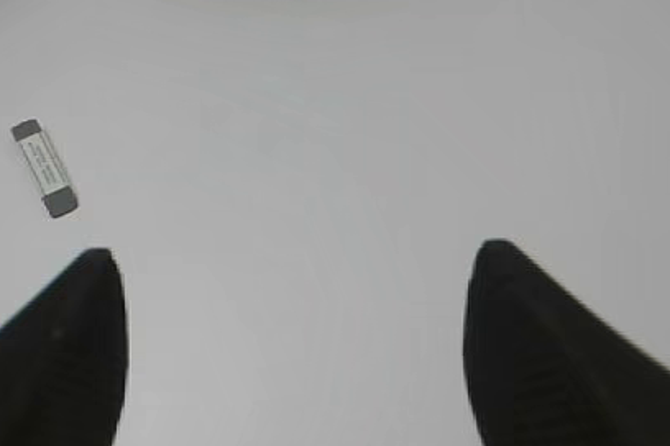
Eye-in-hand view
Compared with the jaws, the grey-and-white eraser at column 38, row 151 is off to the left.
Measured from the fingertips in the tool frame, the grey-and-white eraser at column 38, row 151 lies 138 mm left, 117 mm down and 306 mm forward.
